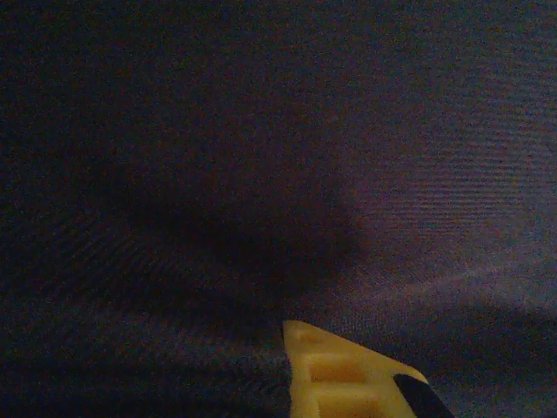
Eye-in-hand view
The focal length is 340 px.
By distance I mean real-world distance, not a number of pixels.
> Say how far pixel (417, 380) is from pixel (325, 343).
0.8 inches
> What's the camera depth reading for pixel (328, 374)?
2.8 inches
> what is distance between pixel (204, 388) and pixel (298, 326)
1.2 inches
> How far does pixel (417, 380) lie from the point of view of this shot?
2.4 inches
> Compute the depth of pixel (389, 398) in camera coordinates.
2.2 inches
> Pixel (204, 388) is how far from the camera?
2.4 inches
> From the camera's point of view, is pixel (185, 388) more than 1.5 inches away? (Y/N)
Y
